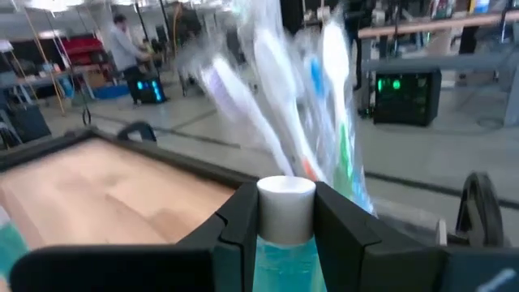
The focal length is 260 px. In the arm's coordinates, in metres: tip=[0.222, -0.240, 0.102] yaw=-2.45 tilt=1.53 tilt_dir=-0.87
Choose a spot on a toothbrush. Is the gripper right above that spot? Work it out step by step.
Toothbrush: pixel (231, 93)
Going straight down, the gripper lands at: (285, 191)
Error right in the image ≈ -0.019 m
Error up in the image ≈ 0.039 m
Image right, in the arm's axes = (cos(yaw), sin(yaw)) = (cos(-2.45), sin(-2.45)) = (-0.770, -0.638)
Image up, in the arm's axes = (-sin(yaw), cos(yaw)) = (0.638, -0.770)
Move = error right × image right + error up × image up = -0.019 × (-0.770, -0.638) + 0.039 × (0.638, -0.770) = (0.040, -0.018) m
New position = tip + move = (0.222, -0.240) + (0.040, -0.018) = (0.262, -0.258) m
Length of the move = √(0.040² + (-0.018)²) = 0.044 m
Lined up (within 0.02 m)? 0.044 ≥ 0.02, so no
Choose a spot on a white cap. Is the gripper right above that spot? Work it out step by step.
White cap: pixel (287, 191)
Going straight down, the gripper lands at: (285, 191)
Error right in the image ≈ 0.001 m
Error up in the image ≈ -0.016 m
Image right, in the arm's axes = (cos(yaw), sin(yaw)) = (cos(-2.45), sin(-2.45)) = (-0.770, -0.638)
Image up, in the arm's axes = (-sin(yaw), cos(yaw)) = (0.638, -0.770)
Move = error right × image right + error up × image up = 0.001 × (-0.770, -0.638) + (-0.016) × (0.638, -0.770) = (-0.011, 0.012) m
New position = tip + move = (0.222, -0.240) + (-0.011, 0.012) = (0.211, -0.228) m
Length of the move = √((-0.011)² + 0.012²) = 0.016 m
Lined up (within 0.02 m)? 0.016 < 0.02, so yes
